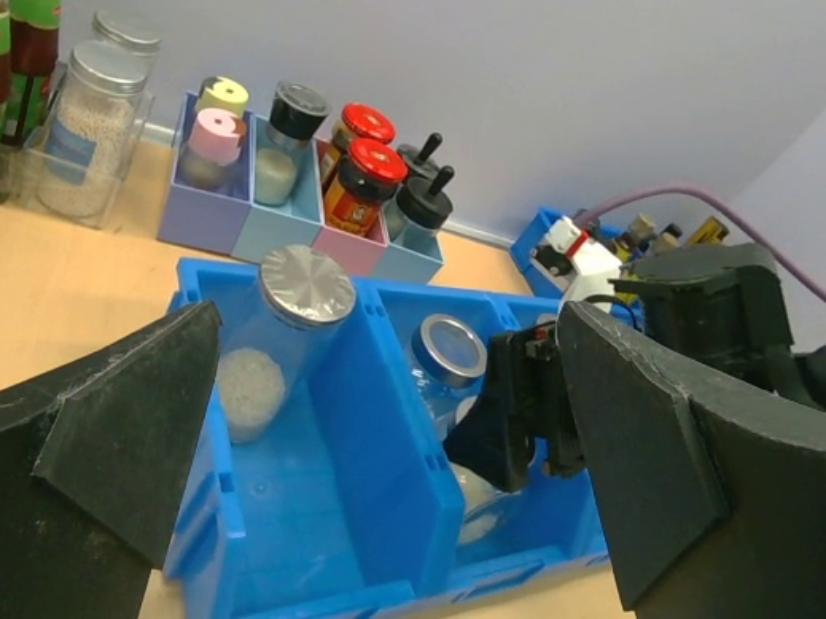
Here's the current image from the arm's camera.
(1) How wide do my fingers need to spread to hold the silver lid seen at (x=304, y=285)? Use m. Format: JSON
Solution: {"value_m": 0.066}
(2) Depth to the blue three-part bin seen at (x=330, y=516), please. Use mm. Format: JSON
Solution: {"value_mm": 469}
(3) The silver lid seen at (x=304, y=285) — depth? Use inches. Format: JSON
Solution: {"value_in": 16.1}
